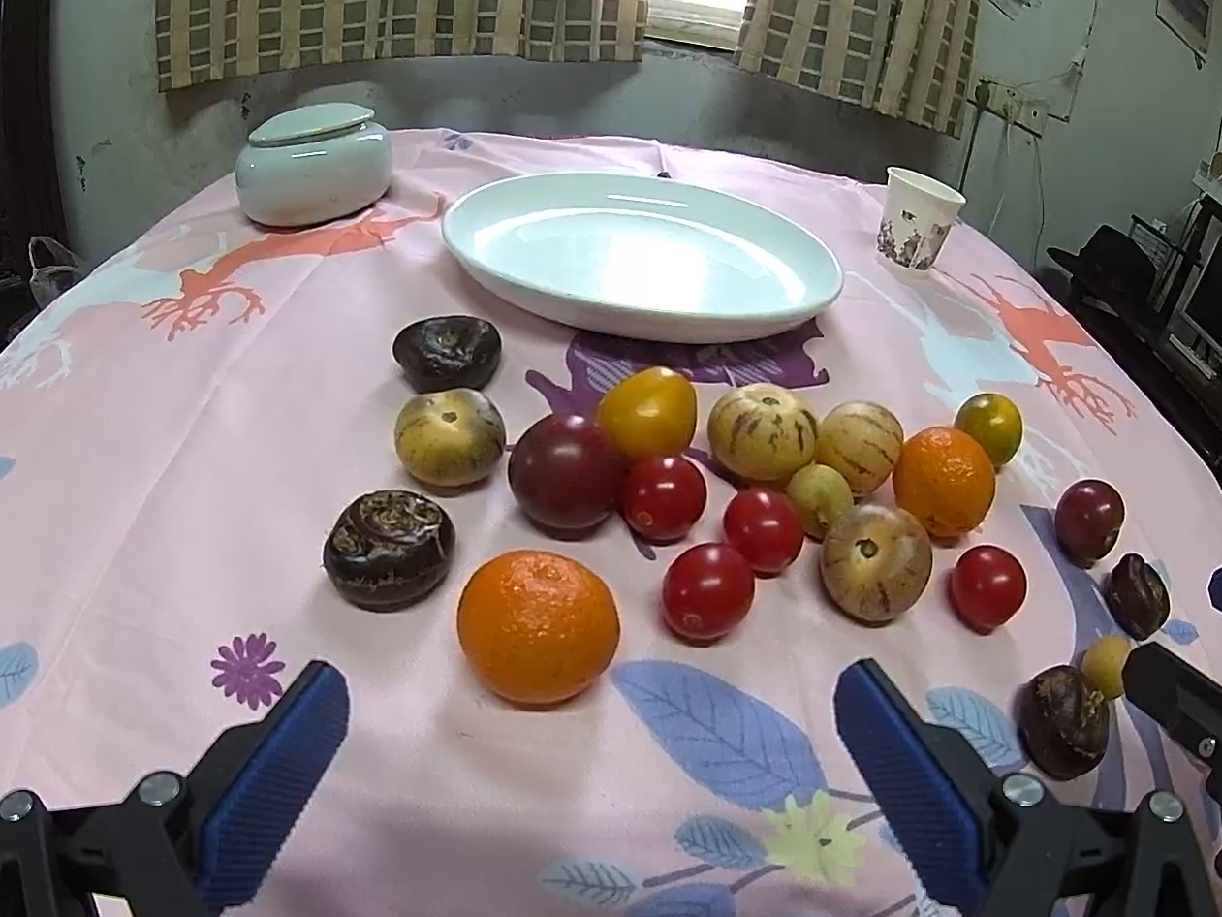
If a list named the lidded pale ceramic jar as the compact one and the orange located at 538,627 as the bulky one, would the list contain an error?
Yes.

With the camera looking straight north, which compass direction, west or east, leads from the orange located at 538,627 toward the paper cup?
East.

Is there more horizontal room between the lidded pale ceramic jar and the right edge of the photo than between it and the left edge?
Yes.

If a horizontal line sweeps up the photo from its bottom edge, which would it touch first, the paper cup or the orange located at 538,627?
The orange.

After rotating this photo by 180 degrees, is the paper cup to the left or right of the orange located at 538,627?
Left.

Scanning this photo from top to bottom, which do you reach first, the orange located at 538,627 or the lidded pale ceramic jar?
The lidded pale ceramic jar.

